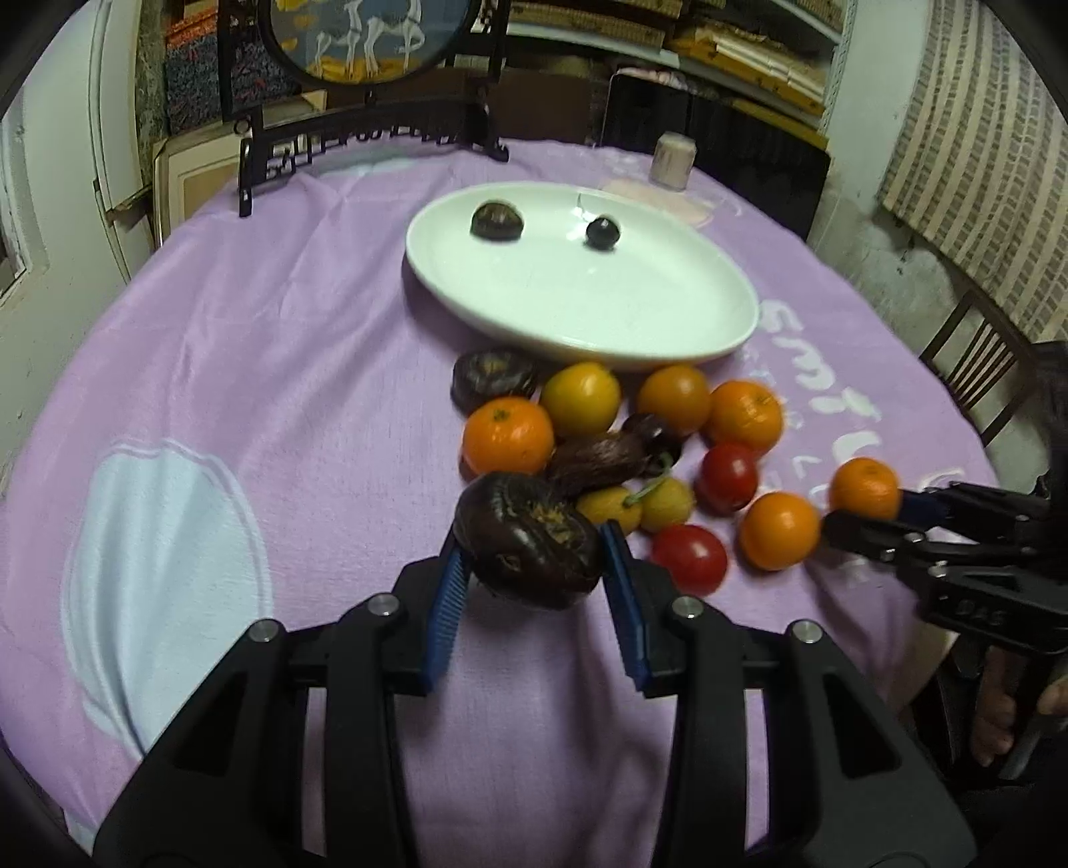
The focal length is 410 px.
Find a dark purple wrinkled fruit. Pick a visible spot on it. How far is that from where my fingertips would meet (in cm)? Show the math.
Where the fingertips would meet: pixel (533, 531), depth ≈ 13.1 cm
Dark purple wrinkled fruit: pixel (528, 551), depth ≈ 9.5 cm
Ahead = object depth − fingertip depth = 9.5 − 13.1 = -3.6 cm
Right of the fingertips ≈ -0.1 cm
Down from the fingertips ≈ -0.4 cm
Distance = √(ahead² + right² + down²) = √((-3.6)² + (-0.1)² + (-0.4)²) = 3.6 cm
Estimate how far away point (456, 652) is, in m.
0.124
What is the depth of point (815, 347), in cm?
29.5
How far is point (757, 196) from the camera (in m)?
1.188
